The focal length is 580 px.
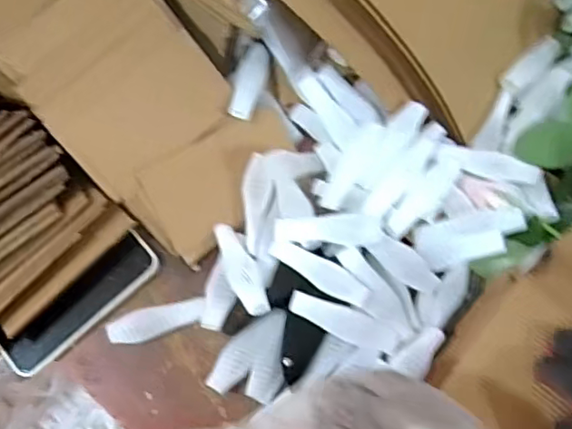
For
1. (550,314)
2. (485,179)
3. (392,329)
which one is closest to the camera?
(550,314)

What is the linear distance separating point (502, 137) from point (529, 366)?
0.237 metres

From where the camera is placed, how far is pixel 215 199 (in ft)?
1.691

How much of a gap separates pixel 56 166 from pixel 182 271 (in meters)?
0.140

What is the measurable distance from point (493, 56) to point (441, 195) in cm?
15.0

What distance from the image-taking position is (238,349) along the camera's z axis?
1.567 ft

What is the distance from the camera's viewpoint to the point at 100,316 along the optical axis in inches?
19.56

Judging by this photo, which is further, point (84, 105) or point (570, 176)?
point (570, 176)

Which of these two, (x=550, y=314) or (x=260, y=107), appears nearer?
(x=550, y=314)

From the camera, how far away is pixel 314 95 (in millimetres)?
529

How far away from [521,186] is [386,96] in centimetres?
13.8

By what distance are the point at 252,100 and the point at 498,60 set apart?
0.230m

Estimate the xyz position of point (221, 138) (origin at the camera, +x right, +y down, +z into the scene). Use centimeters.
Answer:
(-5.7, -6.7, 51.5)

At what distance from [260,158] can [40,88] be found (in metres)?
0.193

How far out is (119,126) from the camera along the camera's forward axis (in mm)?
485

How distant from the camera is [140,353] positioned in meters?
0.492

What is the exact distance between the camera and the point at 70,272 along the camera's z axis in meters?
0.485

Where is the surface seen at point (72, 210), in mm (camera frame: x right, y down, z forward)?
(-179, -3, 477)

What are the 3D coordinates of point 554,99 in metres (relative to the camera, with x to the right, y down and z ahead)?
(0.240, -0.103, 0.539)

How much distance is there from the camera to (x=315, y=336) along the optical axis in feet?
1.564

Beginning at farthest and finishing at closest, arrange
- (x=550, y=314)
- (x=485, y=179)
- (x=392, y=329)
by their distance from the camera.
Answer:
(x=485, y=179), (x=392, y=329), (x=550, y=314)

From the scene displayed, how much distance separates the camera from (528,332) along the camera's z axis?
15.03 inches

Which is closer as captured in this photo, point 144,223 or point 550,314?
point 550,314
